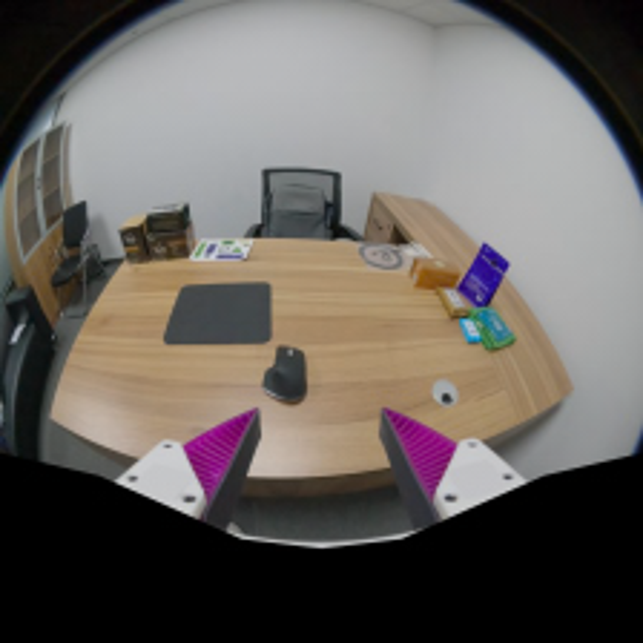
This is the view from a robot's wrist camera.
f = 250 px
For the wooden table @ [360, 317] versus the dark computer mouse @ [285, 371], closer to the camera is the dark computer mouse.
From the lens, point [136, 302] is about 55 cm away.
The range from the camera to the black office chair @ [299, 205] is 114 cm.
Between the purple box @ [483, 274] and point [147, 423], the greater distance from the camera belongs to the purple box @ [483, 274].
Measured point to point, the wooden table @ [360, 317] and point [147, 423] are 53 cm apart.
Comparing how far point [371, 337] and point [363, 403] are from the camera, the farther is point [371, 337].
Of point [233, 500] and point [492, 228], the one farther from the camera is point [492, 228].
